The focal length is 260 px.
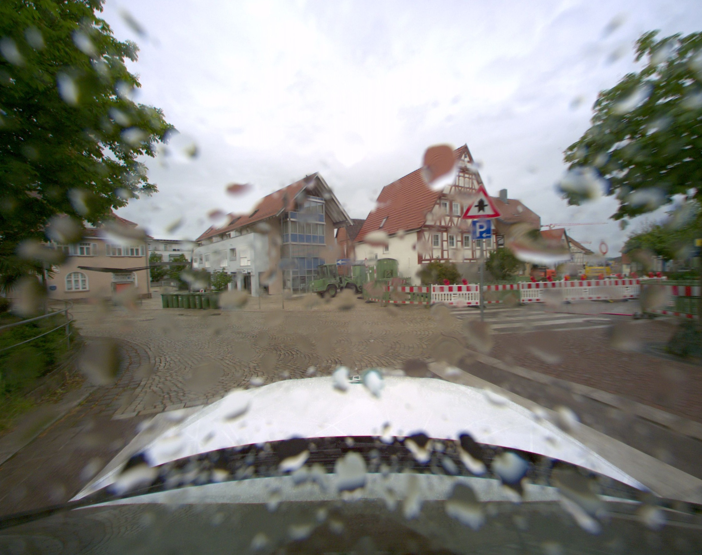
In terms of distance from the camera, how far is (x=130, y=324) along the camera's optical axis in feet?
39.3

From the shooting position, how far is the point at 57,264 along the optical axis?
300 inches

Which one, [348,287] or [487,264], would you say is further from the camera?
[487,264]

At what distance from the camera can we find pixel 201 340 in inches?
300

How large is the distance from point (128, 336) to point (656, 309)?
16211mm

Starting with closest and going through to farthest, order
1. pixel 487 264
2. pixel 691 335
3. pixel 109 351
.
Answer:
pixel 691 335 < pixel 109 351 < pixel 487 264

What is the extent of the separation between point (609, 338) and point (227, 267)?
39.0m

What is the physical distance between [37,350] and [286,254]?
92.0 ft

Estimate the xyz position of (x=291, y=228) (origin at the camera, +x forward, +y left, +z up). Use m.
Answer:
(31.08, 7.58, 5.60)

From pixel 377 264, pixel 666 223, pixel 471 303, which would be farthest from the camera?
pixel 666 223

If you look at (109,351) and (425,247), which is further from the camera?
(425,247)

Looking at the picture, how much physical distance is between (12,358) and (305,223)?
97.5 ft

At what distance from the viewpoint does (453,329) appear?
289 inches

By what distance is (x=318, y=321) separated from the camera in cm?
1006

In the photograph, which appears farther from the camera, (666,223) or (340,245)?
(340,245)

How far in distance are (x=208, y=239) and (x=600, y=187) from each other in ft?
174

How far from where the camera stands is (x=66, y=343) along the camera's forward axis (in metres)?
4.50

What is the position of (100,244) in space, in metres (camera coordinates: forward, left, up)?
(28.76, 28.02, 3.46)

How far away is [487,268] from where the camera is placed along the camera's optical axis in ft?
73.7

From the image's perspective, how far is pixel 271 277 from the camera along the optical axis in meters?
31.4

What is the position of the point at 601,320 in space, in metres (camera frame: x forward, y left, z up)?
(7.80, -7.28, -1.31)

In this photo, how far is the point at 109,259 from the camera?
1154 inches

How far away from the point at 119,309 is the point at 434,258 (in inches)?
943
